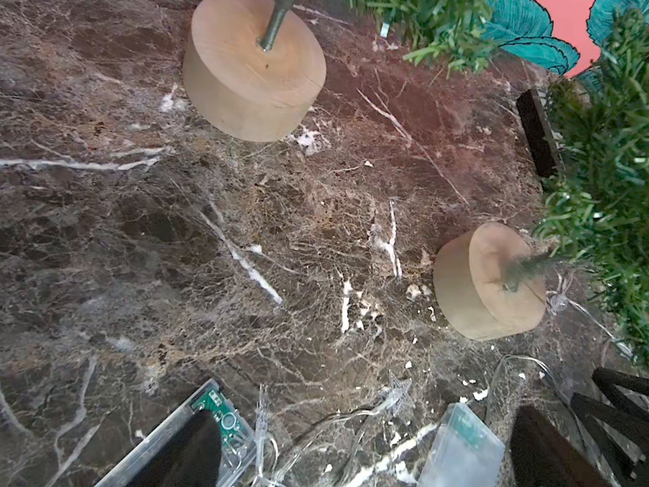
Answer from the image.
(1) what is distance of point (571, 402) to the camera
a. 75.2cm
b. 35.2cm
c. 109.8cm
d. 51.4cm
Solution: b
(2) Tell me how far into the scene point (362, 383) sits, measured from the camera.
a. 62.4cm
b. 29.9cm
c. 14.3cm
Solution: b
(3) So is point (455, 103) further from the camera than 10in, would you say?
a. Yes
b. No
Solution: a
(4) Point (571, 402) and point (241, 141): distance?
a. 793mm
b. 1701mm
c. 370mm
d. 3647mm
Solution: c
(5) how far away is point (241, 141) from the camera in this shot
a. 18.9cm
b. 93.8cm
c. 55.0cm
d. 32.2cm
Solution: d
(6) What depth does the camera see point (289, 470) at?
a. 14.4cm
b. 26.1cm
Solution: b
